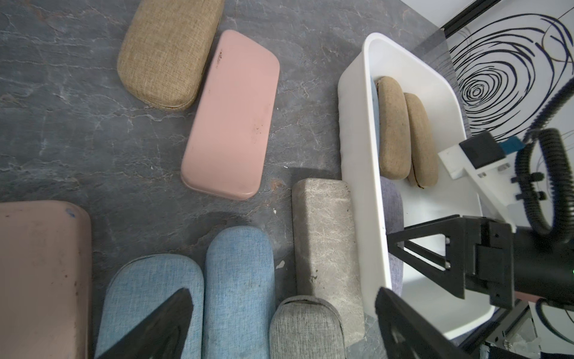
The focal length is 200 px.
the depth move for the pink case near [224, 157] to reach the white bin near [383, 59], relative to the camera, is farther
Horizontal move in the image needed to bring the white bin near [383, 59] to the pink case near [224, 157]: left.
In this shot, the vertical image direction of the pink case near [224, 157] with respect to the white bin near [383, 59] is down.
